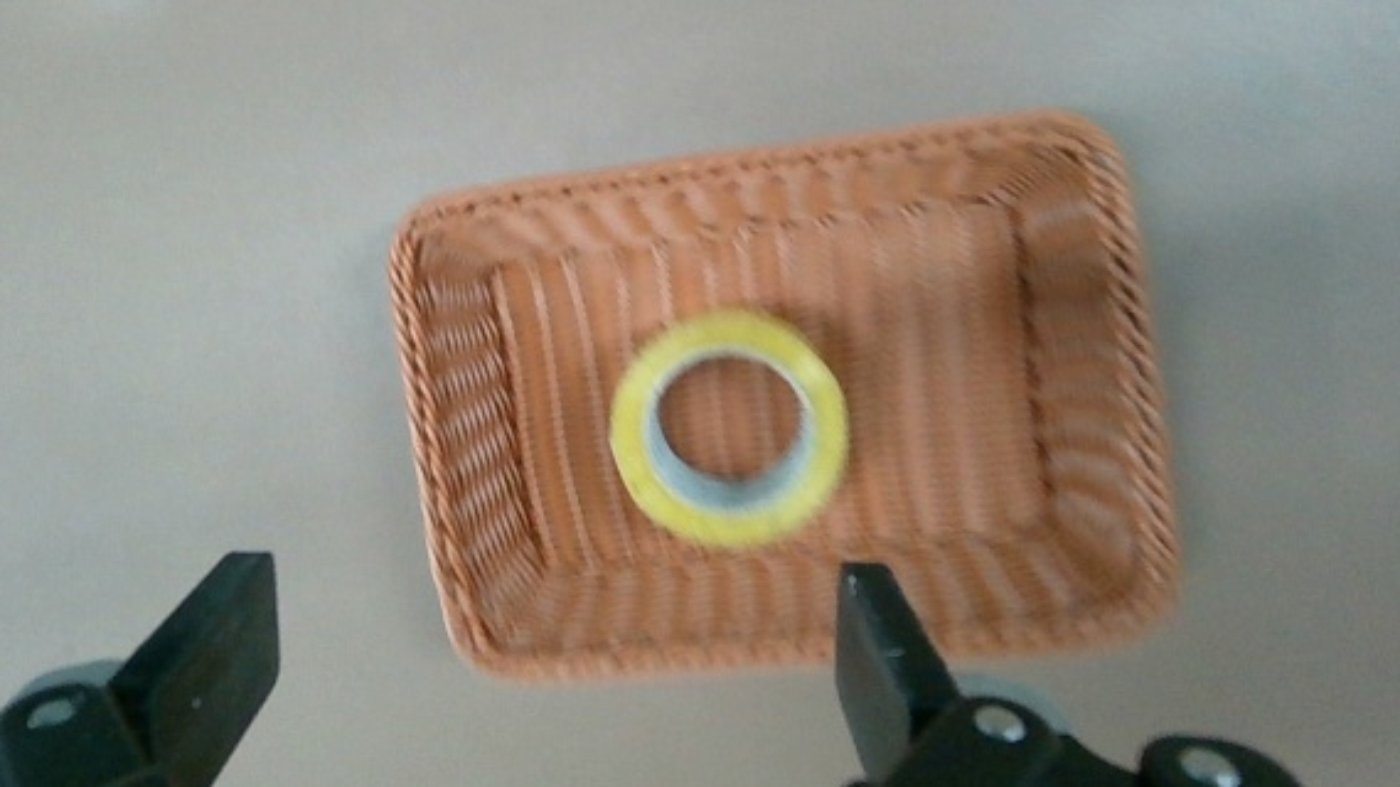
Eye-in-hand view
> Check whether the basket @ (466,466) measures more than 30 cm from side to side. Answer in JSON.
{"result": false}
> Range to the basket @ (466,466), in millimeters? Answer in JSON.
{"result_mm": 491}
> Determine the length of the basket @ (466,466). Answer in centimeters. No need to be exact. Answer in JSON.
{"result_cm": 35}
